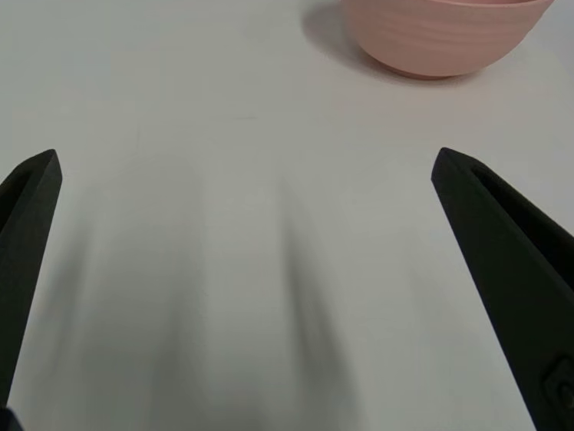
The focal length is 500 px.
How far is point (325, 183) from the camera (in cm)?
27.9
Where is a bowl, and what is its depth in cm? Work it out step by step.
Pixel: (443, 8)
Edge pixels: (342, 3), (542, 14)
Apparent size = √((542 - 342)² + (14 - 3)²) = 200 px
Physical size ≈ 12.7 cm
Distance = focal length × physical size / apparent size = 500 × 12.7 / 200 = 31.8 cm
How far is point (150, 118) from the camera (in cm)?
32.3
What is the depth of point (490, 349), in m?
0.20
